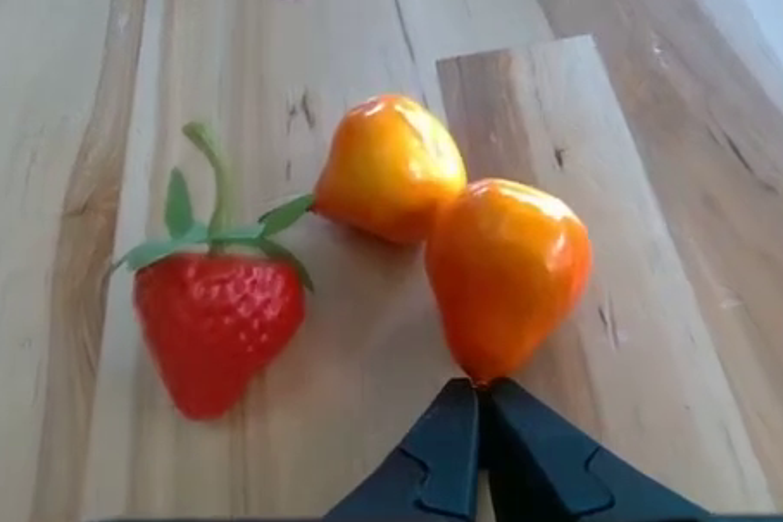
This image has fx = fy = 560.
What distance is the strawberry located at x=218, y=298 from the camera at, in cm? Its depth is about 9.7 centimeters.
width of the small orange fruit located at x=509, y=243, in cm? 3.1 centimeters wide.
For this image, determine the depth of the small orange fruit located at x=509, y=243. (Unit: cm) Close to 9.4 centimeters.
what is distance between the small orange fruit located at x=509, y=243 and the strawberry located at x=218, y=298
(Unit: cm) That's roughly 5.2 centimeters.
